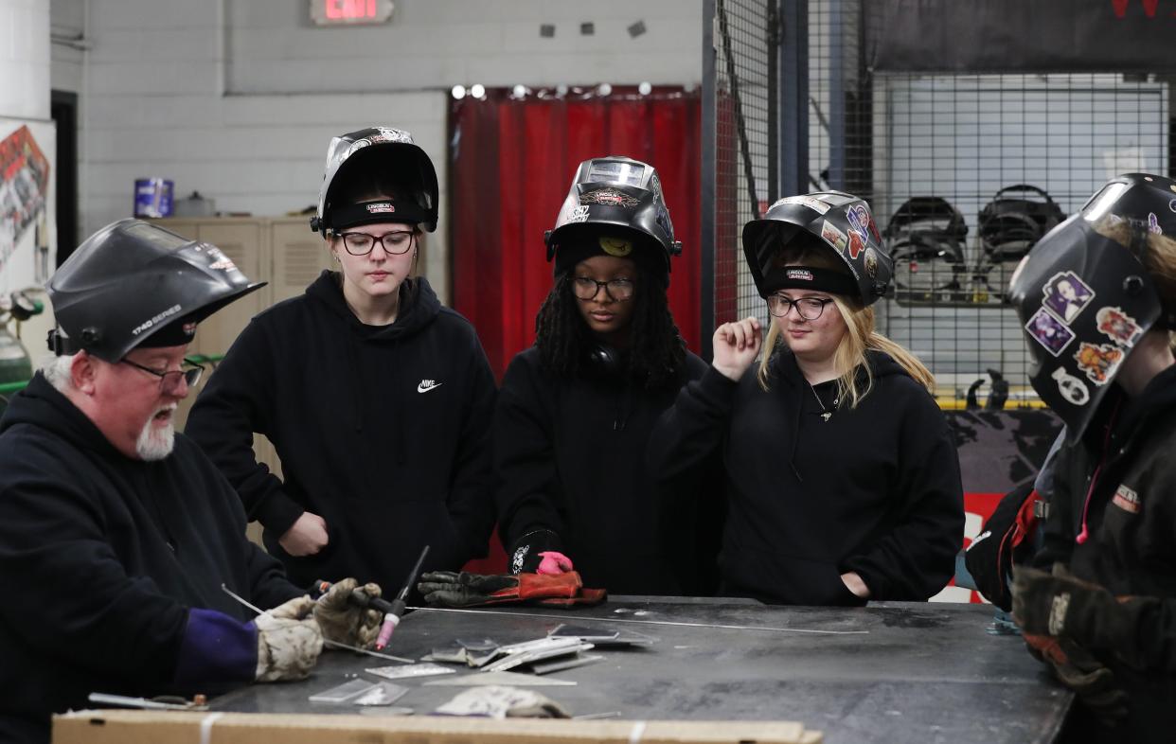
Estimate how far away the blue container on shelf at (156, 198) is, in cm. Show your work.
Endpoints: (153, 177), (153, 218)
Real size: about 22.7 cm
Apparent size = 218 - 177 = 41 px
Focal length: about 1430 px
Depth = focal length * real size / apparent size = 1430 * 22.7 / 41 = 791.7 cm
